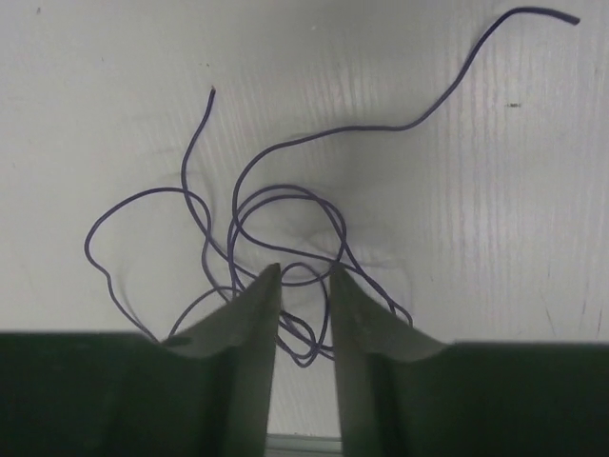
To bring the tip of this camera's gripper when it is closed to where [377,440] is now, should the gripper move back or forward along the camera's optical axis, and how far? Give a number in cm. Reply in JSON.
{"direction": "back", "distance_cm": 8.7}

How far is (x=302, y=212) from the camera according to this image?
17.9 cm

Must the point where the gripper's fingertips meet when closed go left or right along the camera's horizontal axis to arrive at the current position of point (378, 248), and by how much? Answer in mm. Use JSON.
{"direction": "right", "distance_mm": 36}

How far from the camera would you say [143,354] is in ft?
0.117

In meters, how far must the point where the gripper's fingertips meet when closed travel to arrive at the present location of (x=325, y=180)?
0.048

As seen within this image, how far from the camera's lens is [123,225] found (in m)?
0.206

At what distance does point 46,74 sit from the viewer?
0.184 m

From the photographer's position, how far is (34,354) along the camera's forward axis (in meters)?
0.033

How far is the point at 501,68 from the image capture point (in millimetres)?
140

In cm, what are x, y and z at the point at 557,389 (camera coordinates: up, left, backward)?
(-1.3, -2.1, -3.1)

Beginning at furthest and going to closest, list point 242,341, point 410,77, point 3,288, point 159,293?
1. point 3,288
2. point 159,293
3. point 410,77
4. point 242,341

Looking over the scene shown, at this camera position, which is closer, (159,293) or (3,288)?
(159,293)

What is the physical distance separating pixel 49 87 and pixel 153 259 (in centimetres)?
10.2

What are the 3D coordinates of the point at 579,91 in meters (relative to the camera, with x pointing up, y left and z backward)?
(0.053, -0.102, -0.137)

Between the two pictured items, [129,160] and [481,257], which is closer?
[481,257]

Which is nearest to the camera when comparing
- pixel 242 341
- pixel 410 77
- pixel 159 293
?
pixel 242 341

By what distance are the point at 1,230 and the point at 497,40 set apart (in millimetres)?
285

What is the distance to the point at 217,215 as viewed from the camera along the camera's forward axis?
190mm

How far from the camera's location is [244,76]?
0.534ft

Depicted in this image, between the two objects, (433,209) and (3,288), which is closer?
(433,209)

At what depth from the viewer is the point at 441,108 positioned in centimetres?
15.0

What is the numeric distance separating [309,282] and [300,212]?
3.8 cm

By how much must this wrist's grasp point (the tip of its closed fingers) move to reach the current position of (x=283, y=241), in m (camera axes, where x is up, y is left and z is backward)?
(0.014, 0.010, -0.038)

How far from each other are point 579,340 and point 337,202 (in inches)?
5.11

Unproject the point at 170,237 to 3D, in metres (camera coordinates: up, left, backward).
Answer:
(-0.002, 0.073, -0.202)

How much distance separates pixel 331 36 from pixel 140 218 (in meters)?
0.134
